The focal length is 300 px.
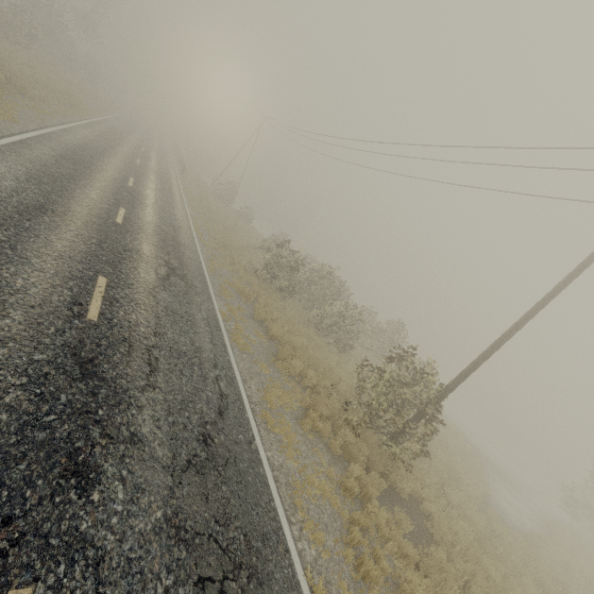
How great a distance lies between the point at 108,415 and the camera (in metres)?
4.41

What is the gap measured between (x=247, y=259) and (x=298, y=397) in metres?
12.5

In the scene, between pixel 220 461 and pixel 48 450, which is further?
pixel 220 461

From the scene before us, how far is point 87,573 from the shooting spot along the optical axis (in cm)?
294

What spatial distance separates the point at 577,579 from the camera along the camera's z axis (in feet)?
44.8

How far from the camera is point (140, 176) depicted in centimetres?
1803

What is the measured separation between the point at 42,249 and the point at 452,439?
72.6 feet

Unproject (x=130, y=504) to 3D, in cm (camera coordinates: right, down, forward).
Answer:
(-203, 254, 369)

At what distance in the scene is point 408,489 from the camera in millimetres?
9586

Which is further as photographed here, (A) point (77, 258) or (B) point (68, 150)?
(B) point (68, 150)

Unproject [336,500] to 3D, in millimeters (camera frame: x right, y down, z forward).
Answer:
(891, 4590, 6784)

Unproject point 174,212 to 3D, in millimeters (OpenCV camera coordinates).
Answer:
(-6839, -4669, 16827)

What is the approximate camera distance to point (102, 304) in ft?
20.7

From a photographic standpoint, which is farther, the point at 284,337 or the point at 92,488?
the point at 284,337

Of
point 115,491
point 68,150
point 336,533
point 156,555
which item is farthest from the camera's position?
point 68,150

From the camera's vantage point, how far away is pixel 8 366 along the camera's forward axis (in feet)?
13.1

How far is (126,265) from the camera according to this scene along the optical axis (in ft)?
27.2

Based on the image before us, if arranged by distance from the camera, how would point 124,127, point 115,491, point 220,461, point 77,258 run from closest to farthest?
point 115,491 → point 220,461 → point 77,258 → point 124,127

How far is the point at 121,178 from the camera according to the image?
1479 cm

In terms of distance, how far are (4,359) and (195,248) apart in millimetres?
10770

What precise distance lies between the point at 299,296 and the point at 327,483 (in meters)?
15.8
